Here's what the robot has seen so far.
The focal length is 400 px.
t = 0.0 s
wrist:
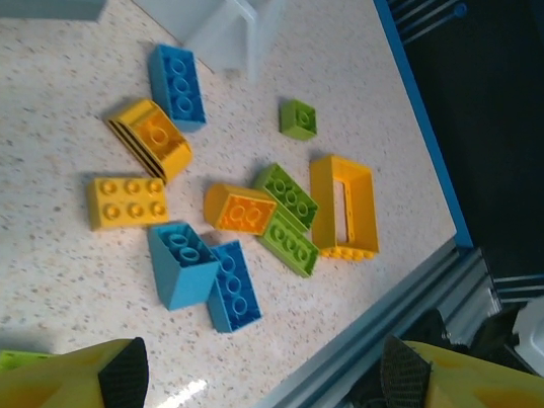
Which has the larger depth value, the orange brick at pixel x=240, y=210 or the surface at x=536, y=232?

the surface at x=536, y=232

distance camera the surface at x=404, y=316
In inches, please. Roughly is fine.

around 19 inches

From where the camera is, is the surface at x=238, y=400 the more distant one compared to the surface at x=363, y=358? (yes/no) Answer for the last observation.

no

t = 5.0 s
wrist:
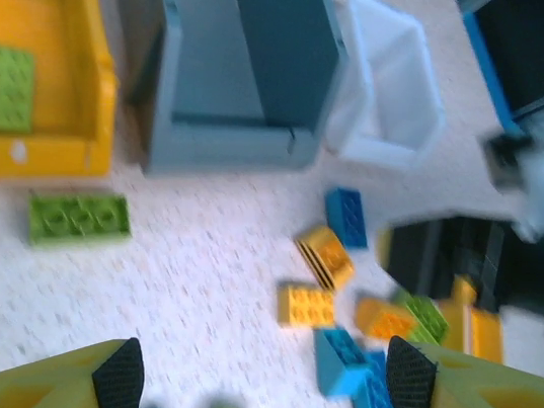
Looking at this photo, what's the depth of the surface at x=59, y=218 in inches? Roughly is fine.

around 10 inches

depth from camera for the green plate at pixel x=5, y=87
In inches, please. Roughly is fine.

around 10 inches

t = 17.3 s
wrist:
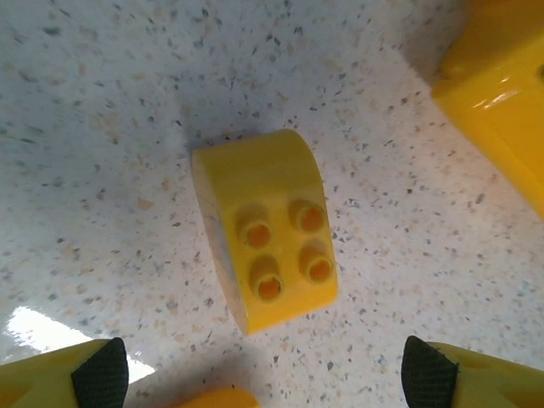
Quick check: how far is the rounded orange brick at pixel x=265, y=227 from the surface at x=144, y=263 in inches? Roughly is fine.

around 2 inches

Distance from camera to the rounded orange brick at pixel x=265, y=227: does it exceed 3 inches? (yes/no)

yes

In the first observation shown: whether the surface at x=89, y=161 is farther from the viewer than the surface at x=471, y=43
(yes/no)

no

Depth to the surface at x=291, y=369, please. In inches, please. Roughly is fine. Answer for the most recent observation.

around 7 inches

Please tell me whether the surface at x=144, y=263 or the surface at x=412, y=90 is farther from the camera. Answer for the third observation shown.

the surface at x=412, y=90

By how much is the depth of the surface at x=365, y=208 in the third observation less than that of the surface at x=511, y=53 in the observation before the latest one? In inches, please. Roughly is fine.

23 inches

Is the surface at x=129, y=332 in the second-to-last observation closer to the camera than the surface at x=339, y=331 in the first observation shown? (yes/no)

yes

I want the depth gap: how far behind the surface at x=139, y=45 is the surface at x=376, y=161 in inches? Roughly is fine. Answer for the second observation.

around 5 inches

